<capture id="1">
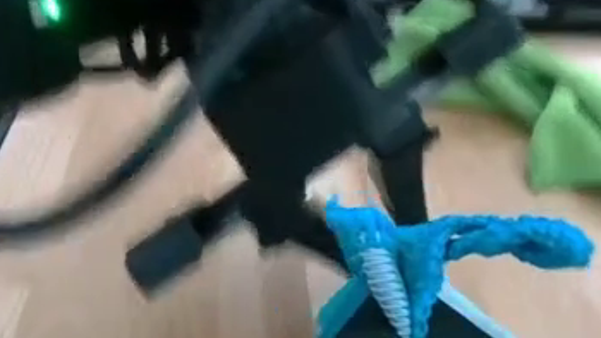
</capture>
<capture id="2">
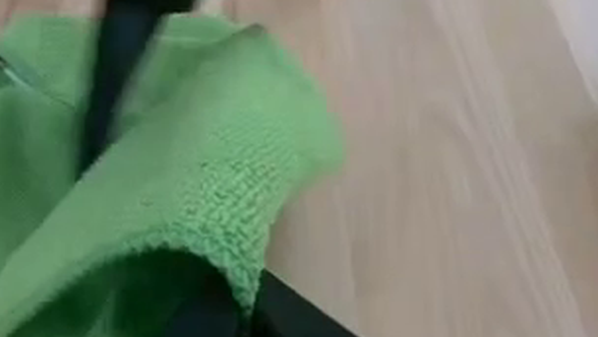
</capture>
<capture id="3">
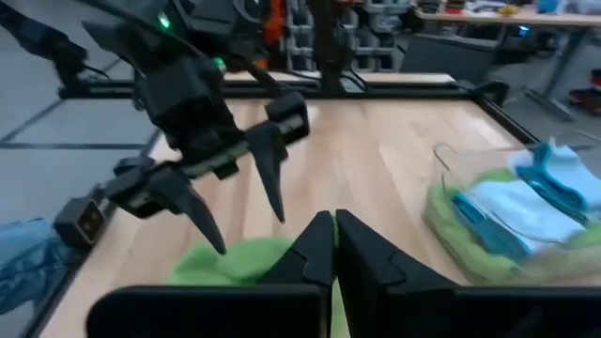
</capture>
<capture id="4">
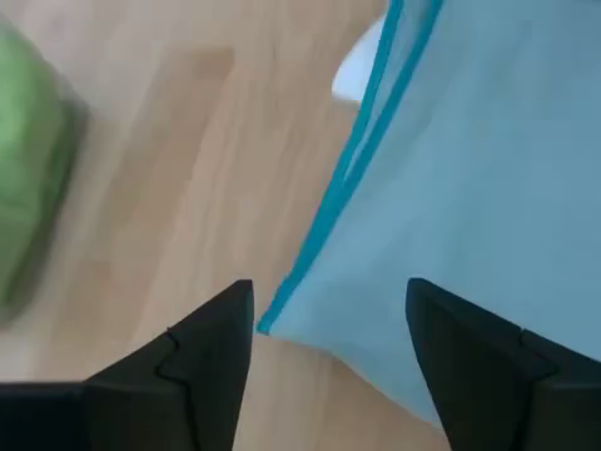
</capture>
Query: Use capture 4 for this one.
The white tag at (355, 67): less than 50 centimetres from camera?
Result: Yes
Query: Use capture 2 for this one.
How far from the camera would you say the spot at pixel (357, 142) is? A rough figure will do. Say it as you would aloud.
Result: Thirty-one centimetres
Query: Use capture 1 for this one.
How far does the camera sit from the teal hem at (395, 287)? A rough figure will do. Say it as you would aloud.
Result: Nine centimetres
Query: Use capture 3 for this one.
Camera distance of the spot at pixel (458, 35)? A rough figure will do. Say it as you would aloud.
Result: Two hundred twelve centimetres
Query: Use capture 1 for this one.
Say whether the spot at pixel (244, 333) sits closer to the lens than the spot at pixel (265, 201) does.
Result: No
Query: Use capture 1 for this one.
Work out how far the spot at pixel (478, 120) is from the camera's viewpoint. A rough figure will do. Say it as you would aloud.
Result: Forty-two centimetres
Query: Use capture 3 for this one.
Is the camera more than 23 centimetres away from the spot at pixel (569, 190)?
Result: Yes
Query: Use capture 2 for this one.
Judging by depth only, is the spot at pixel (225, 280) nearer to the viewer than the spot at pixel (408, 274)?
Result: Yes
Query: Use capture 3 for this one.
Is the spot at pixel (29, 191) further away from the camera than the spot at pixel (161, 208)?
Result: Yes
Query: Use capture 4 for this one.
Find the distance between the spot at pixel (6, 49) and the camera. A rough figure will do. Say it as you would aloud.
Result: Twenty centimetres
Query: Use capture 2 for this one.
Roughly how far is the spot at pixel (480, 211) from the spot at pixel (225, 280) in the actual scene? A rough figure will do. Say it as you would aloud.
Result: Twenty-three centimetres
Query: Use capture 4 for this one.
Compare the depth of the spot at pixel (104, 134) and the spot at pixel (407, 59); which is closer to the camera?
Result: The spot at pixel (407, 59)
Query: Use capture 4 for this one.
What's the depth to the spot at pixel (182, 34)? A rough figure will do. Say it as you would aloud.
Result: Twenty-five centimetres
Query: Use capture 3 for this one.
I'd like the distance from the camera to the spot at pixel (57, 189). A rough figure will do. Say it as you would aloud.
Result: One hundred sixty centimetres
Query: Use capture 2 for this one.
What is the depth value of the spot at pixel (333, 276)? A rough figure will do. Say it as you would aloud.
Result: Twenty-seven centimetres
